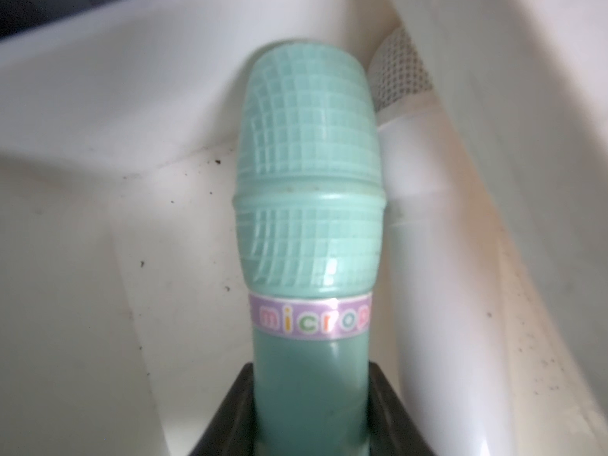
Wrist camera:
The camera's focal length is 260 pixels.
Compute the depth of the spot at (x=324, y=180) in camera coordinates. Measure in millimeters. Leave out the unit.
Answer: 68
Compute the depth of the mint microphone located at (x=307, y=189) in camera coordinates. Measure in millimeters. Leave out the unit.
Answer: 68
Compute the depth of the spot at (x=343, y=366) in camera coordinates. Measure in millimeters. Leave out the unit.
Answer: 73
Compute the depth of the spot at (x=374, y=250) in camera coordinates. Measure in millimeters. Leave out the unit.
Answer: 78
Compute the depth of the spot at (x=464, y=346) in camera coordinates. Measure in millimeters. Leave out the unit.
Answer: 81
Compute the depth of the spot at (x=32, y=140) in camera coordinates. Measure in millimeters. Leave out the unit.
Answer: 72
